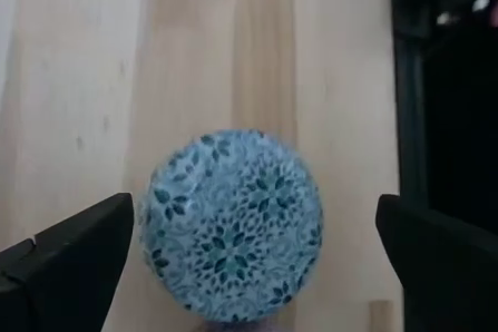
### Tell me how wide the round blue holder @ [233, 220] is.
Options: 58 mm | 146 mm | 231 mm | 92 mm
58 mm

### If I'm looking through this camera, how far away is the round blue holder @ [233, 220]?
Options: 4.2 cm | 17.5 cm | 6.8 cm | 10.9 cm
10.9 cm

